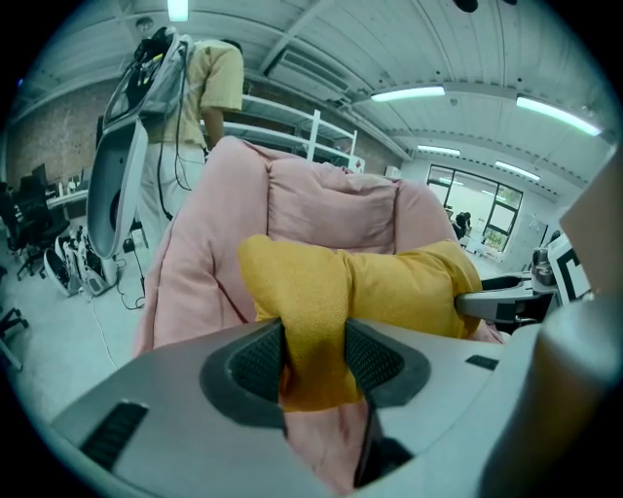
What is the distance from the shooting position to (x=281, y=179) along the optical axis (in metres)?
0.300

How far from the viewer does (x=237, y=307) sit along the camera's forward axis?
0.215 metres

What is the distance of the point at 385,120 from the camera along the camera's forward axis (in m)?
2.806

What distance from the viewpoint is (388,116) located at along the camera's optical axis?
2.584 m

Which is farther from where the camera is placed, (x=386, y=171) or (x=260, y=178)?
(x=386, y=171)

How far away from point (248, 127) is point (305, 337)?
224.7 cm

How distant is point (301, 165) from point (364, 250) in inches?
10.29

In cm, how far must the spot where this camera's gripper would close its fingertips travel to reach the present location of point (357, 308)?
3.1

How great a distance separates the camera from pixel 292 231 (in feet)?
1.020

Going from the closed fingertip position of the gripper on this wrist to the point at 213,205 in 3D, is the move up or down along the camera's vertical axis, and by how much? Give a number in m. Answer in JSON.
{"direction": "up", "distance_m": 0.113}

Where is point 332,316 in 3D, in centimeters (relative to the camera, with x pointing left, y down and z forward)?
(-1.4, 5.4, 10.2)

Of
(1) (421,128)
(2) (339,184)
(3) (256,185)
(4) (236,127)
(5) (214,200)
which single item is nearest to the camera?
(5) (214,200)

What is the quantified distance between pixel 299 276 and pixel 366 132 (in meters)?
4.497

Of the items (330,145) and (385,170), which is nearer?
(330,145)

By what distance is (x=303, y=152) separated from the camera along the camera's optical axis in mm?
2481

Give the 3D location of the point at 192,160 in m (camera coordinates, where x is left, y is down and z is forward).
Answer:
(0.495, -0.342, 0.446)

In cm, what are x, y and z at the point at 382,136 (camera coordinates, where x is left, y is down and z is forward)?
(-181.8, -289.7, 319.4)

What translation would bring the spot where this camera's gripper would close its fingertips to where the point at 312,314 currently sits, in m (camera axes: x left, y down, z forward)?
(0.009, -0.002, -0.009)

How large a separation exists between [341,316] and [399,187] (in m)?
0.454

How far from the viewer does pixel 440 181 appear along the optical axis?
3.833 metres

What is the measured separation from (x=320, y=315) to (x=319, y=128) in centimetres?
303.6

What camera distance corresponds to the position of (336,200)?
320mm

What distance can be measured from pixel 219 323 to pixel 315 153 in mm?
3136

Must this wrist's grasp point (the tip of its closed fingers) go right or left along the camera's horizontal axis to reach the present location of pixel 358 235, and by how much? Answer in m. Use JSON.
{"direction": "right", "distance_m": 0.102}

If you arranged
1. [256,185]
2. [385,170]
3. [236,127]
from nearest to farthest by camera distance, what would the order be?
[256,185]
[236,127]
[385,170]

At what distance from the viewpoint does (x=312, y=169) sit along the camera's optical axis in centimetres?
32.1

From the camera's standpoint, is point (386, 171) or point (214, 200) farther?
point (386, 171)
